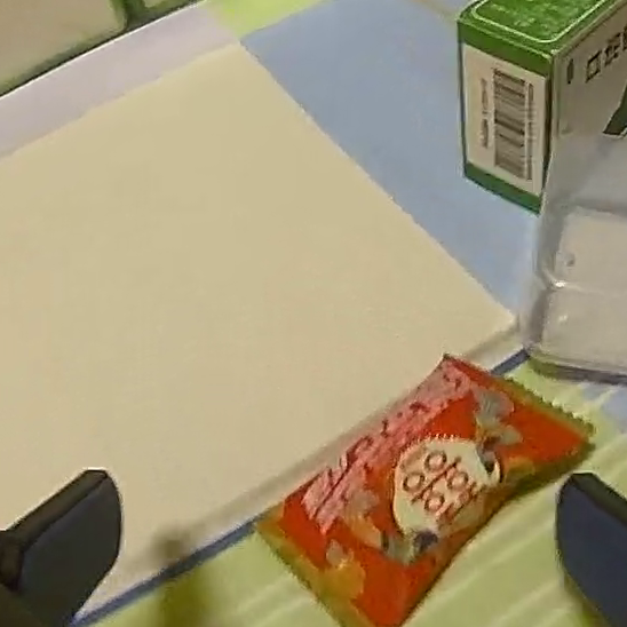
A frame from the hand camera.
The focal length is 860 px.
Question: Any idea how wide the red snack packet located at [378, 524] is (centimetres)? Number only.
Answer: 3.3

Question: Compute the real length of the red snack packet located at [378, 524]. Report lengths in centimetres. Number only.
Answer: 6.5

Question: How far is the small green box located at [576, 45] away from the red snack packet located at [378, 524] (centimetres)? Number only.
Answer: 12.7

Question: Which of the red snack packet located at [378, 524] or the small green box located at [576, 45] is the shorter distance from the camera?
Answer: red snack packet

